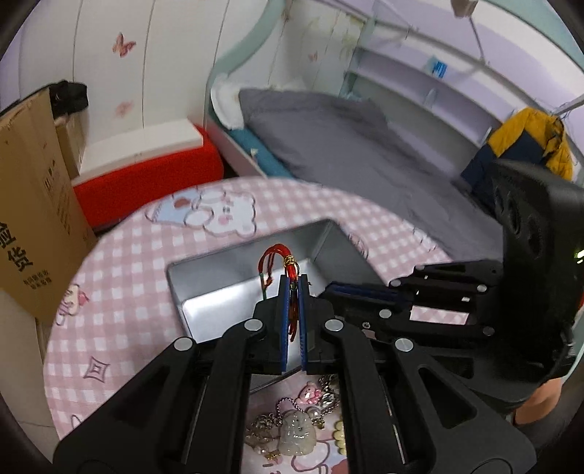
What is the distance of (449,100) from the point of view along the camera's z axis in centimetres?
103.5

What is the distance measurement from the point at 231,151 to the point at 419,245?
93.2 centimetres

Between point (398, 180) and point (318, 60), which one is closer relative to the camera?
point (398, 180)

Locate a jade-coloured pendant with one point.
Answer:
[298, 434]

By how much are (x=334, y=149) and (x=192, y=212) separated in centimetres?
78.0

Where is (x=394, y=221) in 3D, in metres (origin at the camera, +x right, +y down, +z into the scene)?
(0.160, -0.005, 0.335)

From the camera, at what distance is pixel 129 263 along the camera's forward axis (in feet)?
0.584

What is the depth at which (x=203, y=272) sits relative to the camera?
15.4 cm

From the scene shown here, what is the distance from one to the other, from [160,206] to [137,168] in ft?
2.524

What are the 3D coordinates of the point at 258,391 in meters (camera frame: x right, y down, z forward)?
(-0.028, 0.130, 0.139)

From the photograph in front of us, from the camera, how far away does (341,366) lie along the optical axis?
6.0 cm

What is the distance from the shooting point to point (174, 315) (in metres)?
0.162

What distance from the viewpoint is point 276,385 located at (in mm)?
145

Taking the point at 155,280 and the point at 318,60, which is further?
the point at 318,60

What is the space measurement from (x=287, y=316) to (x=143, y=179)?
3.333 feet

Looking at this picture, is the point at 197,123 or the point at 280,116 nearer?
the point at 280,116

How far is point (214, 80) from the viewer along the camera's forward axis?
0.999 meters

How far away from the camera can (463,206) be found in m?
0.868
